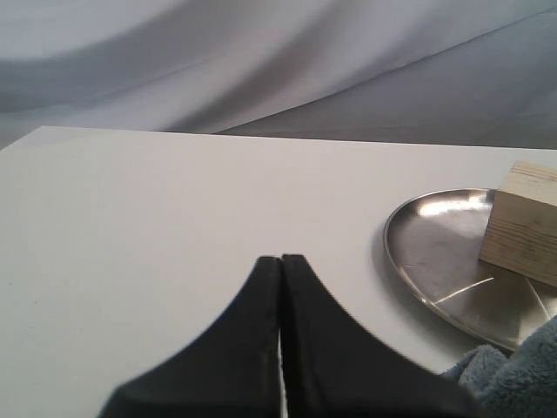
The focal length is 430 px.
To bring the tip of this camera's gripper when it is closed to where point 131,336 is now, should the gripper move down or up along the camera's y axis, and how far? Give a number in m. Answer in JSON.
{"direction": "down", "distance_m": 0.087}

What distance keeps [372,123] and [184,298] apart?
90.7 centimetres

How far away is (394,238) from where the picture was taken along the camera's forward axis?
44.6 centimetres

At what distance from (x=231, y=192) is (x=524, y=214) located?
0.329 metres

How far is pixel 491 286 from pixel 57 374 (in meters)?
0.367

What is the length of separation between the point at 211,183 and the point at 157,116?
0.705m

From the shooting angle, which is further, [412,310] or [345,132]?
[345,132]

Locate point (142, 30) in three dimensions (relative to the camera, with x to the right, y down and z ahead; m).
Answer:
(-0.332, -0.391, 1.066)

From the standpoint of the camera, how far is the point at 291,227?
482 mm

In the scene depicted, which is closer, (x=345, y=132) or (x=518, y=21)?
(x=518, y=21)

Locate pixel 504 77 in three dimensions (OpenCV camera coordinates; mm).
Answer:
(567, -280, 1080)

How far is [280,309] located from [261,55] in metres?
1.071

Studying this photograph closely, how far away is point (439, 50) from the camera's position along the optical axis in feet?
3.461

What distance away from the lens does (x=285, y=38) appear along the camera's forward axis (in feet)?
3.511

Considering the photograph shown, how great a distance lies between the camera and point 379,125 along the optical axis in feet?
3.863

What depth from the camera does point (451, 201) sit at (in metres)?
0.517

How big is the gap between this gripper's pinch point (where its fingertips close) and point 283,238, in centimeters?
34.5

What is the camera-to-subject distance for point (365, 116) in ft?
3.835

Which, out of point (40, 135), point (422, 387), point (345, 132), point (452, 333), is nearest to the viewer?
point (422, 387)

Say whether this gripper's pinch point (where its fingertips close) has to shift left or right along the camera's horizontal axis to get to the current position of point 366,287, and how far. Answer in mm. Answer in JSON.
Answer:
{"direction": "right", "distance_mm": 80}

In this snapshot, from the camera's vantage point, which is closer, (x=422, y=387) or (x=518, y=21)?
(x=422, y=387)

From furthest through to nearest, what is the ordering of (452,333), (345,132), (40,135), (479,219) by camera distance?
(345,132), (40,135), (479,219), (452,333)

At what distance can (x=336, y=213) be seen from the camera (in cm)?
50.7

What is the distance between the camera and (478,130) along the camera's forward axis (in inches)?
45.58

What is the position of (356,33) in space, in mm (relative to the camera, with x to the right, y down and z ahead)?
(193, -379, 1047)

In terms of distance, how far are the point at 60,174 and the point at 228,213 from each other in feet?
0.872

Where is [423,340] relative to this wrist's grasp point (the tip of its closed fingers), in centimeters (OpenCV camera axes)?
(11.3, 8.6, 21.7)
